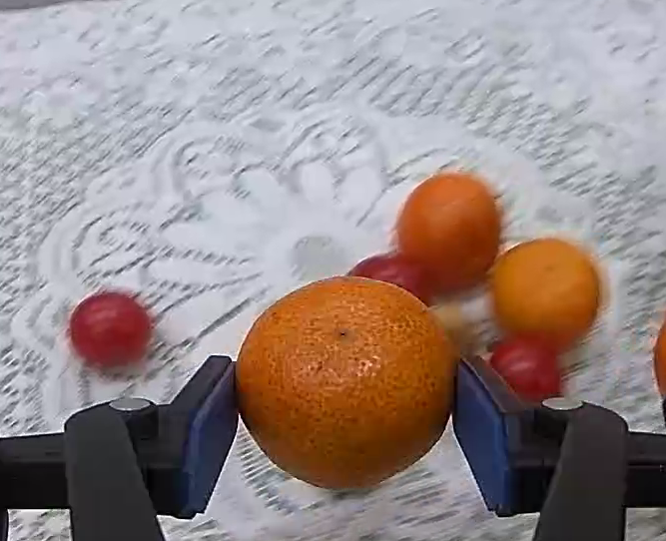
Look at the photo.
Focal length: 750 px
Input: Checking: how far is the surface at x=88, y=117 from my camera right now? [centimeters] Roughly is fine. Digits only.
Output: 40
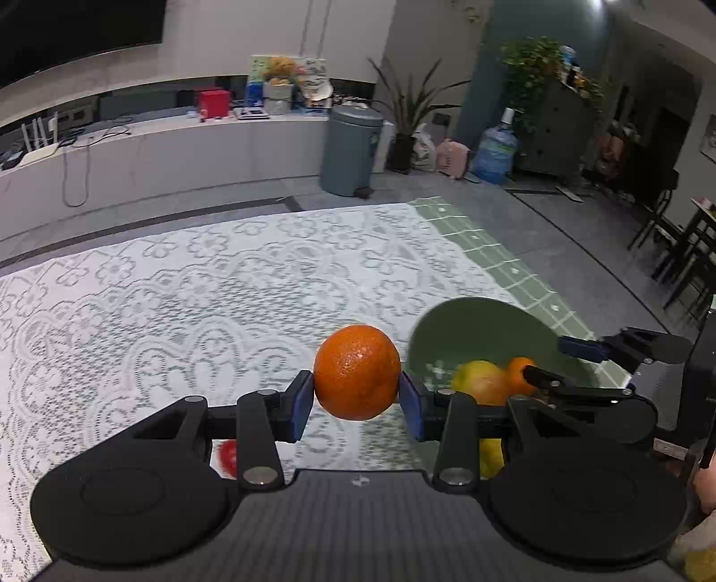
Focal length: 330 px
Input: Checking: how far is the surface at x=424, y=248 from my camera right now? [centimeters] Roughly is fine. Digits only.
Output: 52
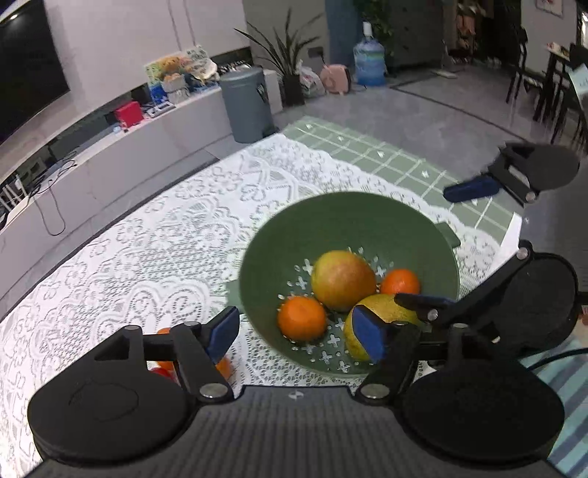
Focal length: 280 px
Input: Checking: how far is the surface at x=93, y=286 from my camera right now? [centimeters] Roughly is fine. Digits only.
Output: 36
